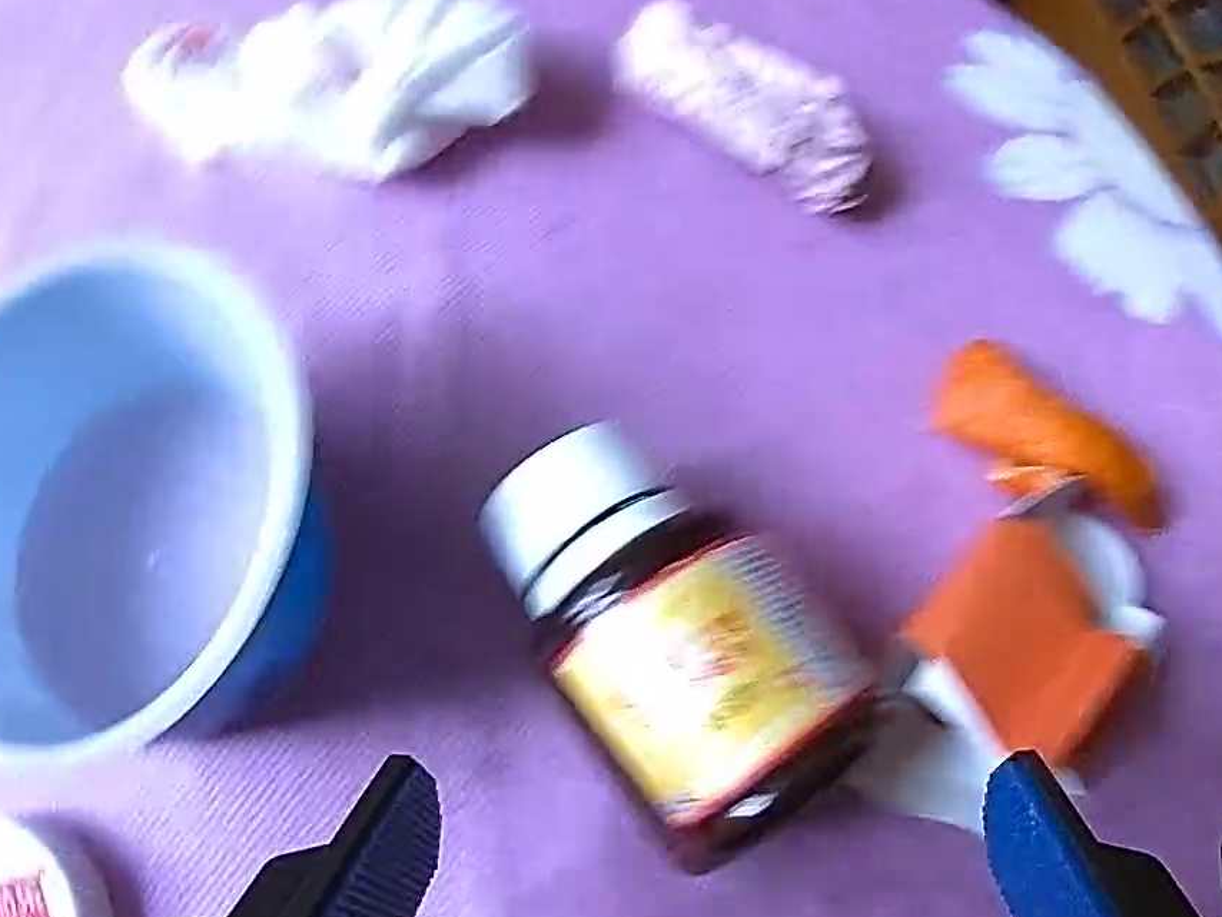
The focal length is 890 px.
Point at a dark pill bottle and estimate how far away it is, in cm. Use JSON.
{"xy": [686, 658], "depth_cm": 12.2}
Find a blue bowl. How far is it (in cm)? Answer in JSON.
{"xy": [92, 501], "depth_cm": 14.7}
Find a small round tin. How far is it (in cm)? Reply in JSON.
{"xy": [23, 901], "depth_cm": 11.9}
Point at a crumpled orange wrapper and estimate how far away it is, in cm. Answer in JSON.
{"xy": [1043, 422], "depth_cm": 16.9}
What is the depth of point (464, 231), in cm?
18.2
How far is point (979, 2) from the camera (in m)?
0.237
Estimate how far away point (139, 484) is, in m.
0.150
